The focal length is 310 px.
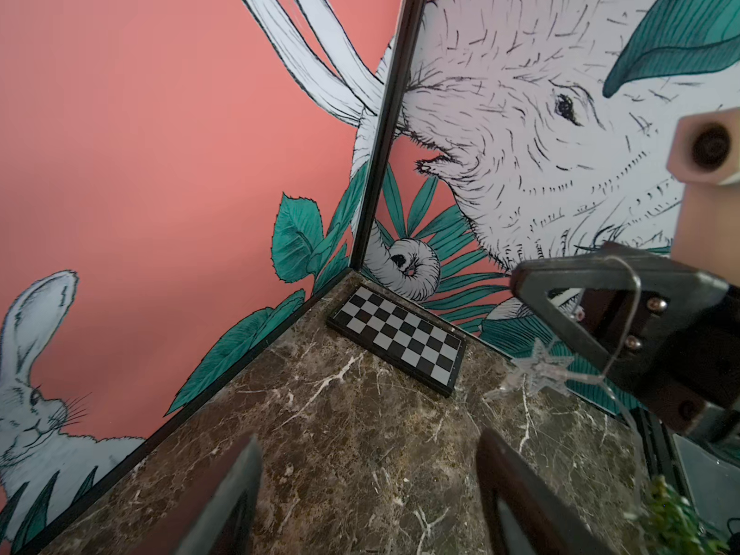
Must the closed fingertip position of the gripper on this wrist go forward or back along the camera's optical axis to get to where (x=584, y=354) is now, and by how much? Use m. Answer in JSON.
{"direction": "forward", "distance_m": 0.073}

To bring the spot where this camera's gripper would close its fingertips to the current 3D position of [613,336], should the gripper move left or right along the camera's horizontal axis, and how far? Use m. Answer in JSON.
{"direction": "right", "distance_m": 0.132}

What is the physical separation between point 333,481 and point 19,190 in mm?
464

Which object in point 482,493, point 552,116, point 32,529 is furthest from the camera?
point 552,116

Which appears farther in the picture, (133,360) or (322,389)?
(322,389)

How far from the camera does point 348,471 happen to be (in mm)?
475

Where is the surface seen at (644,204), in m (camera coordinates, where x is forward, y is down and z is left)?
(0.535, -0.117, -0.471)

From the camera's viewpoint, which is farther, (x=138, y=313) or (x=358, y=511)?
(x=358, y=511)

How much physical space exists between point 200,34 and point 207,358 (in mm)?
424

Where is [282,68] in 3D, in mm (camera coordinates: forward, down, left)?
(408, -262, 117)

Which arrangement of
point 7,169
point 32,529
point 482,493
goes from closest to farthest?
1. point 482,493
2. point 7,169
3. point 32,529

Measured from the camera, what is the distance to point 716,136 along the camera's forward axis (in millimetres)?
150

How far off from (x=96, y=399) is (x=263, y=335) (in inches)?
11.53

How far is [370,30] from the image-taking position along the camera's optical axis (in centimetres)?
52.8

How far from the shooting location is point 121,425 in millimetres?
416

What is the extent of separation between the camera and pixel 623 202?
0.548 metres

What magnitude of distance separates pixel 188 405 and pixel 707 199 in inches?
24.84

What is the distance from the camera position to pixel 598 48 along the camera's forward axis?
0.479m

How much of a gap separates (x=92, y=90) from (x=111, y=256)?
14.7cm

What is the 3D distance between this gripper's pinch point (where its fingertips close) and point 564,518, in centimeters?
5.2

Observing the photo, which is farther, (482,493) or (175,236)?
(175,236)

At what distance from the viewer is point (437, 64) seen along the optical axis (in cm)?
59.8

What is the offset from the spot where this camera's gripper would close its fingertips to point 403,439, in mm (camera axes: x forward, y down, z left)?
(433, 207, -56)

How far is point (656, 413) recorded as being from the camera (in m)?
0.156

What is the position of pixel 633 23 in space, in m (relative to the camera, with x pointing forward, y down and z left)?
(0.449, -0.348, -0.386)

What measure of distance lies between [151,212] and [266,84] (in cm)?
20.8

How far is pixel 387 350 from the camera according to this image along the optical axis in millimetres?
629
